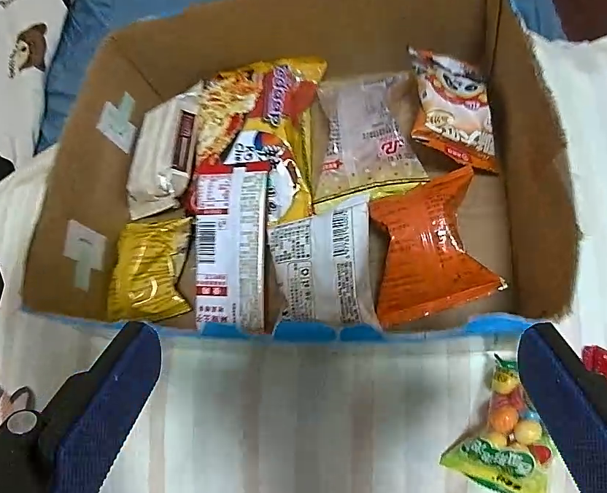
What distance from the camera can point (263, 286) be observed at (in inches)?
13.65

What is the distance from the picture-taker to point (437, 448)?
0.879 ft

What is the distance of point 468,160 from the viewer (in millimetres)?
313

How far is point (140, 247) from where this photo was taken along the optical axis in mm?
394

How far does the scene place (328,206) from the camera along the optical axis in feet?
1.132

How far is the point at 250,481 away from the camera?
29.9cm

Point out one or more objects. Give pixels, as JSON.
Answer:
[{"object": "snack-filled brown cardboard box", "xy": [531, 142]}]

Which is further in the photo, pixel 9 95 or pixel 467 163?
pixel 9 95

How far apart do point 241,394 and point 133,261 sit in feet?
0.527

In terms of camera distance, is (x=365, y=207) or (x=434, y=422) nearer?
(x=434, y=422)

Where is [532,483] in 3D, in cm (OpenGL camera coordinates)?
(14.1, -15.6, -23.1)

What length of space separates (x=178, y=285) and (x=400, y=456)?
0.236 metres

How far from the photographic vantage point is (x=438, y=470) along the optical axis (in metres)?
0.265

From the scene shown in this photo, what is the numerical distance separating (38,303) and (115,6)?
1.151 meters

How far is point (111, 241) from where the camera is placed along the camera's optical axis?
1.290ft

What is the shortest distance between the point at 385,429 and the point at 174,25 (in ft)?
1.183

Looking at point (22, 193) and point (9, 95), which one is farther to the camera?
point (9, 95)

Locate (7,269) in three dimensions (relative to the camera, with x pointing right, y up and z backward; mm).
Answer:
(-338, -35, -434)
